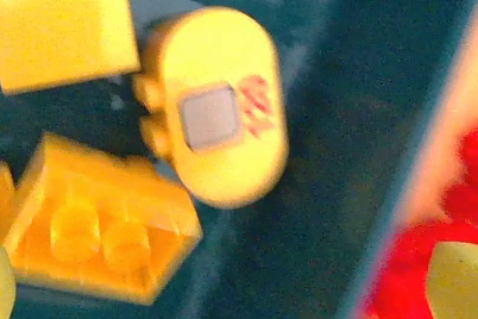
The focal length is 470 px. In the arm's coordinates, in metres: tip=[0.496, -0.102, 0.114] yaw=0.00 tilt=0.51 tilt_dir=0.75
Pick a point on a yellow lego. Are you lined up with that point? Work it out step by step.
Yellow lego: at (57, 19)
Going straight down, the gripper lands at: (155, 195)
Gap right in the picture ≈ -0.024 m
Gap up in the picture ≈ 0.052 m
Picture right, in the arm's axes = (cos(yaw), sin(yaw)) = (cos(0.00), sin(0.00)) = (1.000, 0.000)
Picture up, in the arm's axes = (-sin(yaw), cos(yaw)) = (0.000, 1.000)
Move = gap right · picture right + gap up · picture up = -0.024 · (1.000, 0.000) + 0.052 · (0.000, 1.000) = (-0.024, 0.052) m
Target = tip + move = (0.496, -0.102) + (-0.024, 0.052) = (0.472, -0.050) m
Length of the move = √((-0.024)² + 0.052²) = 0.057 m
Lined up (within 0.02 m)? 0.057 ≥ 0.02, so no
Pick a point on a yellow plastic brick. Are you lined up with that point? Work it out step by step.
Yellow plastic brick: at (105, 227)
Going straight down, the gripper lands at: (155, 195)
Gap right in the picture ≈ -0.015 m
Gap up in the picture ≈ -0.006 m
Picture right, in the arm's axes = (cos(yaw), sin(yaw)) = (cos(0.00), sin(0.00)) = (1.000, 0.000)
Picture up, in the arm's axes = (-sin(yaw), cos(yaw)) = (0.000, 1.000)
Move = gap right · picture right + gap up · picture up = -0.015 · (1.000, 0.000) + (-0.006) · (0.000, 1.000) = (-0.015, -0.006) m
Target = tip + move = (0.496, -0.102) + (-0.015, -0.006) = (0.481, -0.108) m
Length of the move = √((-0.015)² + (-0.006)²) = 0.016 m
Lined up (within 0.02 m)? 0.016 < 0.02, so yes
